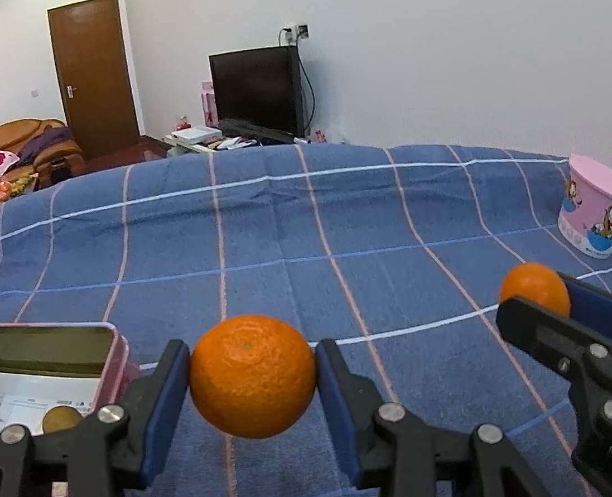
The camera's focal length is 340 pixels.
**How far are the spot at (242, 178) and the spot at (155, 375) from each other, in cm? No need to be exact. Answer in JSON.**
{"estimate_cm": 24}

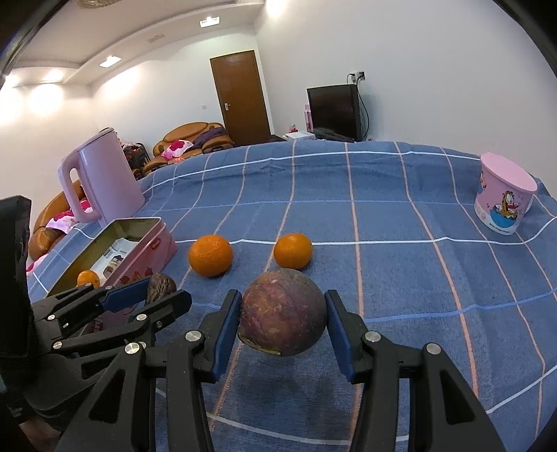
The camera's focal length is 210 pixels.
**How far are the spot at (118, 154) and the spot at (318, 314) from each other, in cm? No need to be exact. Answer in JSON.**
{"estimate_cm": 50}

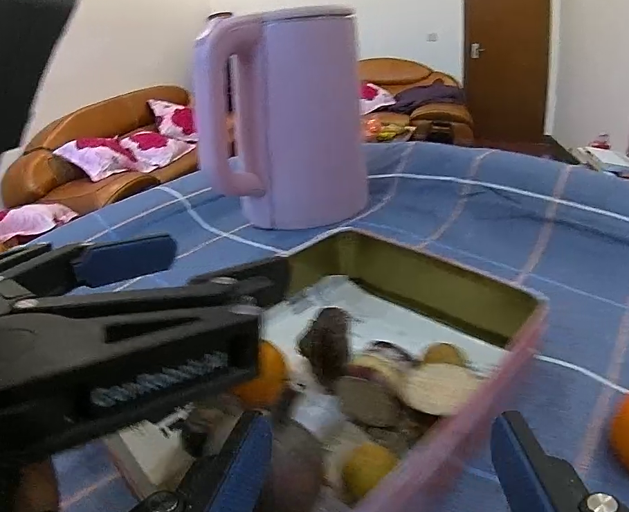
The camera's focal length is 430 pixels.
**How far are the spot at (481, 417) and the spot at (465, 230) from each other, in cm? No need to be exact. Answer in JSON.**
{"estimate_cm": 24}

